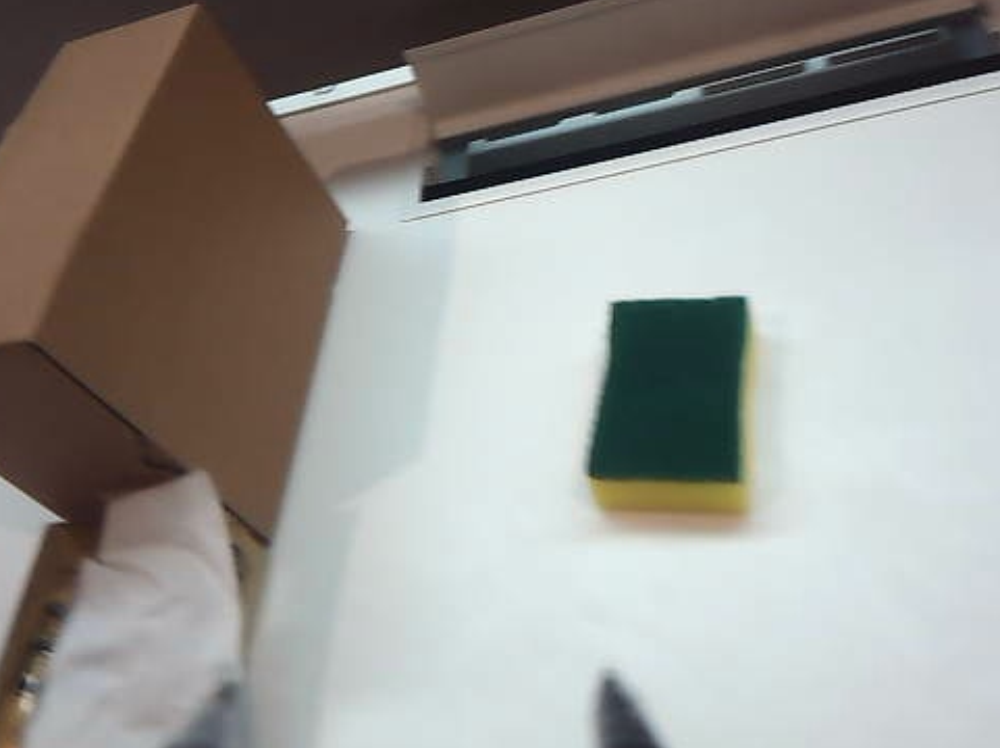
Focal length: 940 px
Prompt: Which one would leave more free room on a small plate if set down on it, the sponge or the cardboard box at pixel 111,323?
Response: The sponge

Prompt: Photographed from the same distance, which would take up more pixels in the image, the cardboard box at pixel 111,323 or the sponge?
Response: The cardboard box

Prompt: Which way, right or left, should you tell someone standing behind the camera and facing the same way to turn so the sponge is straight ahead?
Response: Right

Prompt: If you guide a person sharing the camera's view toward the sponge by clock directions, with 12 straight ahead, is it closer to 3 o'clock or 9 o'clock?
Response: 3 o'clock

